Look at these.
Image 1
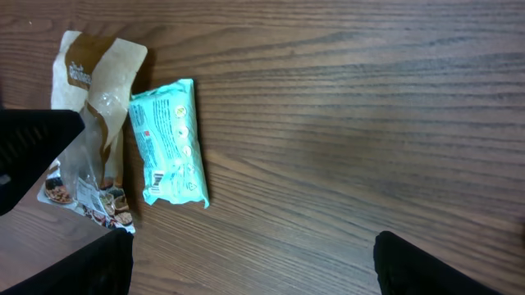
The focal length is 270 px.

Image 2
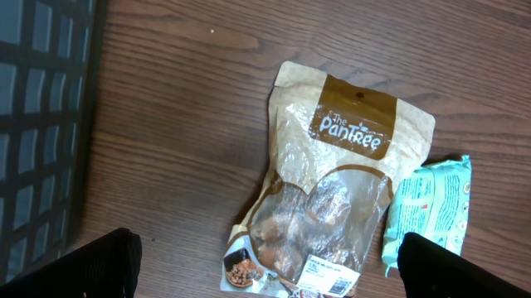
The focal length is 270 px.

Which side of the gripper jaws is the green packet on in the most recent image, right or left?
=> Right.
